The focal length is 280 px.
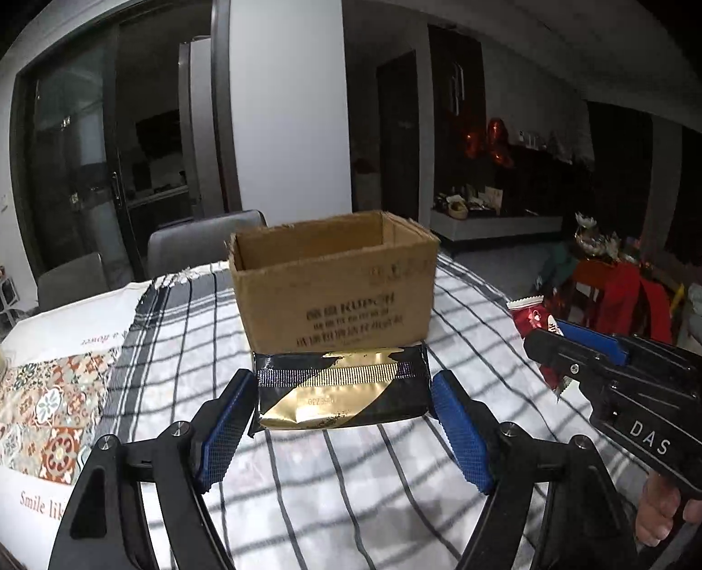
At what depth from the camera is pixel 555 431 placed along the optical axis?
22.0cm

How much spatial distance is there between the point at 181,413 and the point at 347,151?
142.4cm

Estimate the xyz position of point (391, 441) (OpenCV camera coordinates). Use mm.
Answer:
(41, 155, 245)

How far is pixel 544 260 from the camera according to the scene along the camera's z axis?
2418 mm

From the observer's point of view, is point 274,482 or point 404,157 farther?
point 404,157

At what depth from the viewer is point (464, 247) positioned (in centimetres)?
258.7

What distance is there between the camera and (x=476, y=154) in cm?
230.9

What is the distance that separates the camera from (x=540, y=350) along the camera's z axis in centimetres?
12.1

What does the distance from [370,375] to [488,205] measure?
2.790 m

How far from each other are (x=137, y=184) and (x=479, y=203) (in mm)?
4027

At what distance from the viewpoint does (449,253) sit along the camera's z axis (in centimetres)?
250.7

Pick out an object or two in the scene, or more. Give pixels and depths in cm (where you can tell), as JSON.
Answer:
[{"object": "black-and-white checked cloth", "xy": [348, 491], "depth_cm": 19.8}, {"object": "black-and-gold snack packet", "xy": [343, 391], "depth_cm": 11.0}, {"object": "patterned mat", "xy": [38, 409]}, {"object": "open cardboard box", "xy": [334, 291], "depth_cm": 28.8}]

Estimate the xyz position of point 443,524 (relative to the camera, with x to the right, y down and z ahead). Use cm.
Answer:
(8.0, 19.9, 16.1)

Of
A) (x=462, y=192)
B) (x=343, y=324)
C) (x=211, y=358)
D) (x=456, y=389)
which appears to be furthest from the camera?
(x=462, y=192)

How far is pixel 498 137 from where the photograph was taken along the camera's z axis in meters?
2.276

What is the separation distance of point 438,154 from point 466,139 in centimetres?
34.8

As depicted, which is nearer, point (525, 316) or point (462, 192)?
point (525, 316)

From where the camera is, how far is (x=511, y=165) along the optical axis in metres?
2.171
